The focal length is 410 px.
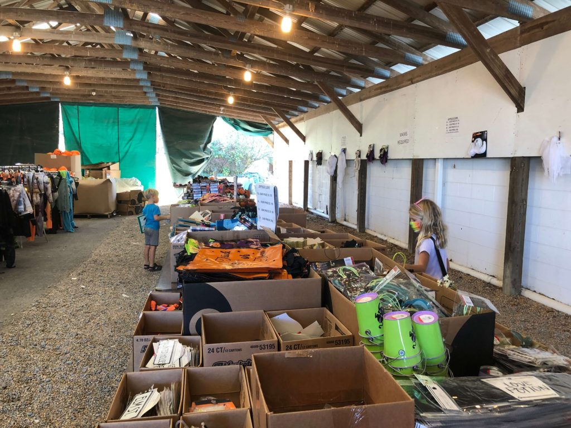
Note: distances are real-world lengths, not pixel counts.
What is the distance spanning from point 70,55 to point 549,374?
9521 mm

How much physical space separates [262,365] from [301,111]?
11.9 metres

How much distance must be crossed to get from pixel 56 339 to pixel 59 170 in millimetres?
6483

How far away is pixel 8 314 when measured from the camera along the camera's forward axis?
4035mm

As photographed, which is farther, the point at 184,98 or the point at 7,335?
the point at 184,98

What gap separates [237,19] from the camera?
560 cm

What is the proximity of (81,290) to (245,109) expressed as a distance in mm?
10062

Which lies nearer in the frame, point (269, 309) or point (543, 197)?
point (269, 309)

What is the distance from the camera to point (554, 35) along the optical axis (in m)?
3.90

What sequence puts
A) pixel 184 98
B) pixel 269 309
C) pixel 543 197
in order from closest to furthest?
pixel 269 309 < pixel 543 197 < pixel 184 98

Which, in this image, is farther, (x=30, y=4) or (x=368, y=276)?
(x=30, y=4)

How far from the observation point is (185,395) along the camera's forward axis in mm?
1521

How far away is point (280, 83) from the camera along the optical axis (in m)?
8.81

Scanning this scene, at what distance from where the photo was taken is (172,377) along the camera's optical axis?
1.67 metres

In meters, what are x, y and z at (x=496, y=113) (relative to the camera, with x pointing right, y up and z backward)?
(2.38, 1.14, -4.63)

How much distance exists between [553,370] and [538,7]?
4097mm

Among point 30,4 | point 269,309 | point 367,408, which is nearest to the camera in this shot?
point 367,408

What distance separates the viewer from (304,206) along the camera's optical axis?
40.5 feet

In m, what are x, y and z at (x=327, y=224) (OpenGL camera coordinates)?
(1.02, -0.26, -9.91)

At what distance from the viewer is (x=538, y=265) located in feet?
14.2

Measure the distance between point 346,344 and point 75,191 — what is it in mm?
9289

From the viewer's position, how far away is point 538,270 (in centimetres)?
434

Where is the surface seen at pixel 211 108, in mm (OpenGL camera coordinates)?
(-2638, 3745, -14531)
